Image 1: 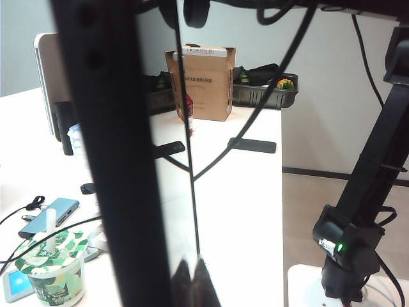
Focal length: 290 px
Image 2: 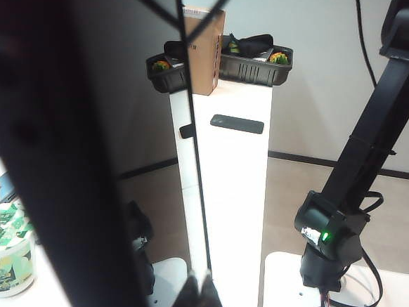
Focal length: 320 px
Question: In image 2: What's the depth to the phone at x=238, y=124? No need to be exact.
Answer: Approximately 1.0 m

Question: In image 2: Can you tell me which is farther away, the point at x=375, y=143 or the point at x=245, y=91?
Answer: The point at x=245, y=91

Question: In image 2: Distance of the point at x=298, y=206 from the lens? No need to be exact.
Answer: Approximately 1.9 m

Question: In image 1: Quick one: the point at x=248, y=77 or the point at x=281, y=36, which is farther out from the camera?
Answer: The point at x=281, y=36

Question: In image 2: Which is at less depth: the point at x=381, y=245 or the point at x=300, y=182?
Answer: The point at x=381, y=245

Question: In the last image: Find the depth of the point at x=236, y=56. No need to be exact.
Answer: Approximately 1.4 m

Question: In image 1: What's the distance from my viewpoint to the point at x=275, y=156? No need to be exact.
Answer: Approximately 0.9 m

